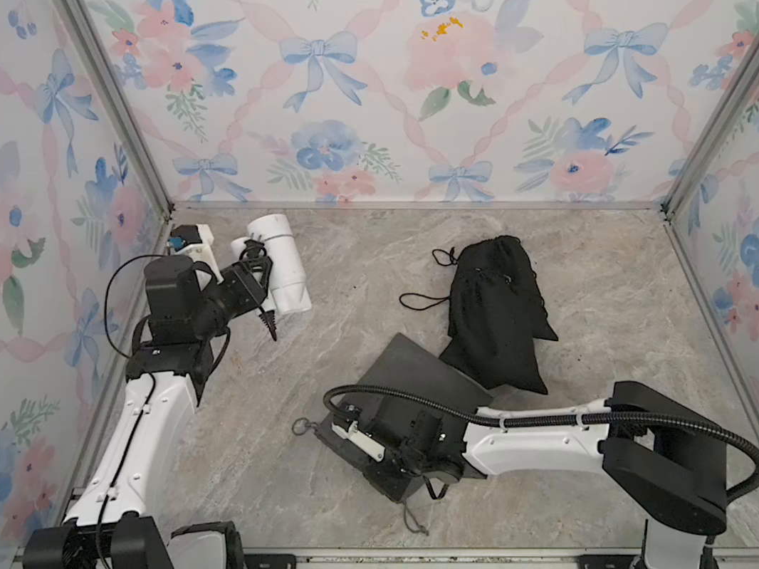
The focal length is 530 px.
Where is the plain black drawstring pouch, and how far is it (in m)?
(512, 263), 1.026 m
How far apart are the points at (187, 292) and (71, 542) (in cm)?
28.1
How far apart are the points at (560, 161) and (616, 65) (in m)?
0.232
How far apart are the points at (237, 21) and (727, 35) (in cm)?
87.0
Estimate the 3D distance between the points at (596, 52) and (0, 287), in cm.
104.0
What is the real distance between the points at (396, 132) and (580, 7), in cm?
40.7
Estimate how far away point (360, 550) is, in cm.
78.9
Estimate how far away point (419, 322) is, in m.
1.038
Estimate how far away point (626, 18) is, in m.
0.931
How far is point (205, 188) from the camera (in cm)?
123.5
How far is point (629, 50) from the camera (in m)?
0.976
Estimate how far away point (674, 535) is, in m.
0.505
